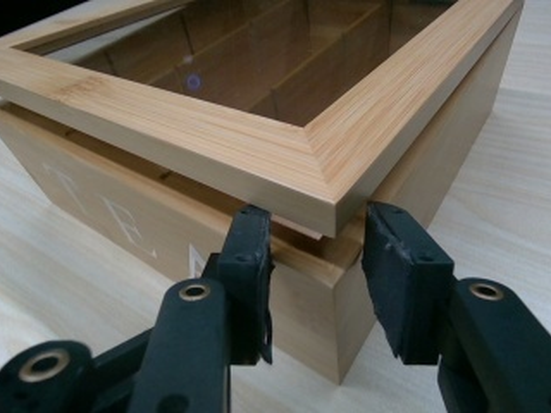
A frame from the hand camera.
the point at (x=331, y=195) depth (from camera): 8 centimeters.
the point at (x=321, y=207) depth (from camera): 8 centimeters.
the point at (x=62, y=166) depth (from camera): 19 centimeters.
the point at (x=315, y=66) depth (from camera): 21 centimeters.
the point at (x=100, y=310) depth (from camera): 20 centimeters.
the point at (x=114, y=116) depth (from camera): 12 centimeters.
